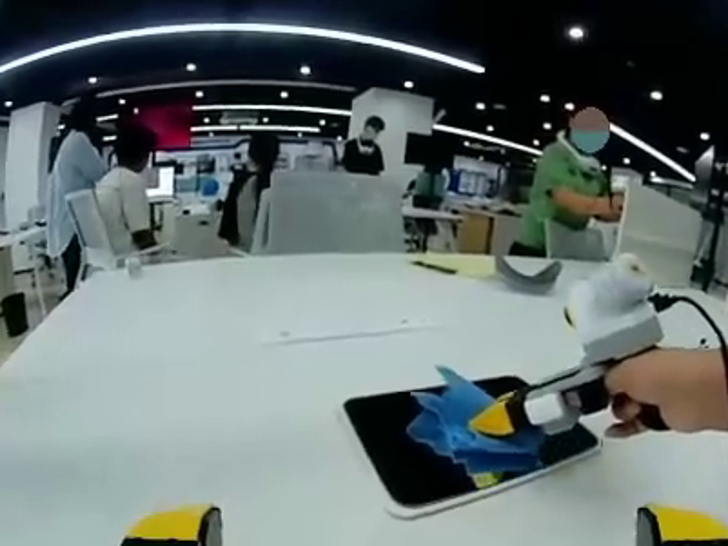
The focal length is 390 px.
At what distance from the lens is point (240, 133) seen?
251.32 inches

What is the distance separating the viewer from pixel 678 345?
0.605m

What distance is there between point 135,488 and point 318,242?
3.303ft

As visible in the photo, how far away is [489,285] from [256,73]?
19.151 feet

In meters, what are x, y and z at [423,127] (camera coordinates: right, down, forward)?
(0.939, -2.516, 6.238)

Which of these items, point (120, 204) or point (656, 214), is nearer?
point (656, 214)

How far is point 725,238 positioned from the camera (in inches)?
167.74

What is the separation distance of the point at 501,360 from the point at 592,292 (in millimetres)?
279

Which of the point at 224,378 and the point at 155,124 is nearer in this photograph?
the point at 224,378

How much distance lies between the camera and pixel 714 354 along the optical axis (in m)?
0.177

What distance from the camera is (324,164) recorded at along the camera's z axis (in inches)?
255.30

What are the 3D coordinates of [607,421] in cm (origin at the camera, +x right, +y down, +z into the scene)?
(27.7, 16.3, 35.2)

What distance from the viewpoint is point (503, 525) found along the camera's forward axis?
8.78 inches

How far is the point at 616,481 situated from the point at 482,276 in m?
0.766

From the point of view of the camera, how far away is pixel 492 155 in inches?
236.23

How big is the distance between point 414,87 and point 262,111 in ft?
8.744

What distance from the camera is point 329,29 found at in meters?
3.823

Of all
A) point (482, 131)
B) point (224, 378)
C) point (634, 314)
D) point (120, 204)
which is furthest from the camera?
point (482, 131)

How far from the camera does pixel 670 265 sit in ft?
3.943

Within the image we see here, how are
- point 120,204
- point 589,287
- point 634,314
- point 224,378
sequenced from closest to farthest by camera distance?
1. point 634,314
2. point 589,287
3. point 224,378
4. point 120,204

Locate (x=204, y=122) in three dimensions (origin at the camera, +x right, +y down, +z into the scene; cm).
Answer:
(-294.8, -282.5, 625.3)

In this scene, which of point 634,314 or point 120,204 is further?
point 120,204

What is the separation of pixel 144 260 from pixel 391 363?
151.6cm
